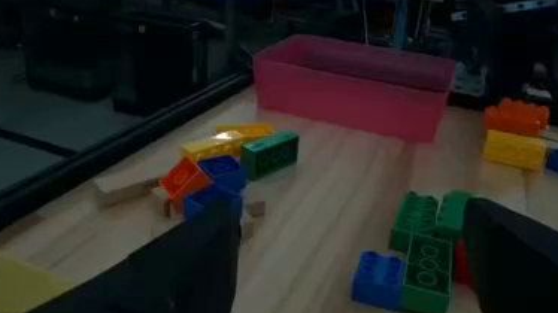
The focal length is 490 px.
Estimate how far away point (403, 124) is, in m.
0.591
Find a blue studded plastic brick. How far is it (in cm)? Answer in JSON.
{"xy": [379, 274], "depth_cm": 33.1}
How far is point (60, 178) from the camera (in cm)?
41.5
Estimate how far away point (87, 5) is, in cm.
272.3
